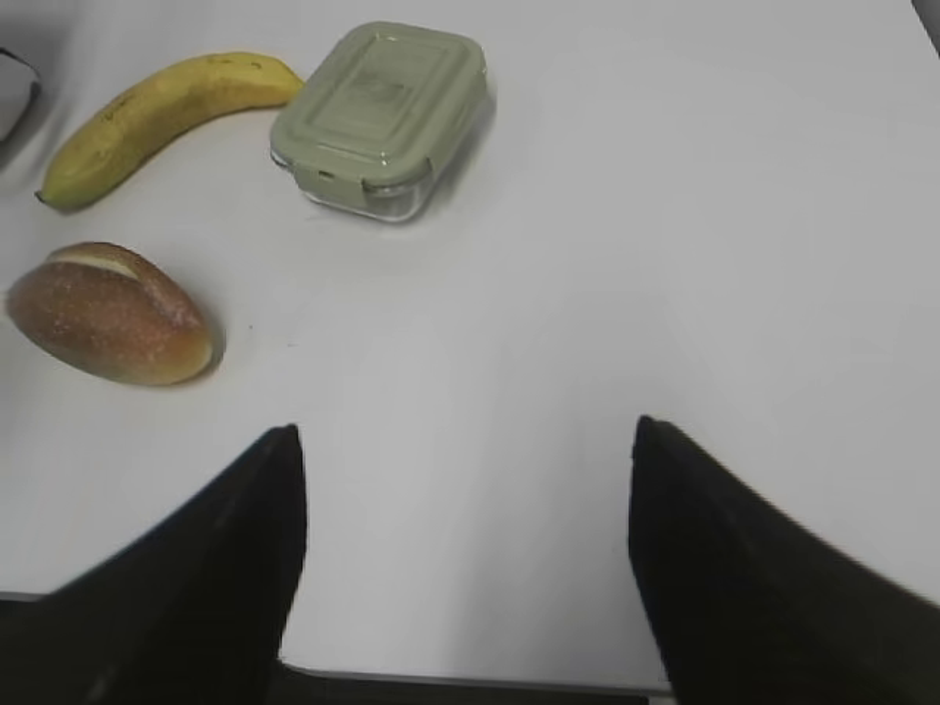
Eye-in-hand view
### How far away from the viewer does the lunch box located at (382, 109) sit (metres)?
approximately 0.436 metres

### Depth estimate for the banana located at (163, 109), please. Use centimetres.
approximately 50.1 centimetres

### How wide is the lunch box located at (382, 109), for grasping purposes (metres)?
approximately 0.108 metres

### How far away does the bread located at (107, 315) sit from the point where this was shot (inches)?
approximately 14.4 inches

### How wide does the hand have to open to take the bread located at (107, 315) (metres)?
approximately 0.065 metres

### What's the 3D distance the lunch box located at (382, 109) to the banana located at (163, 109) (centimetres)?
approximately 17.3 centimetres

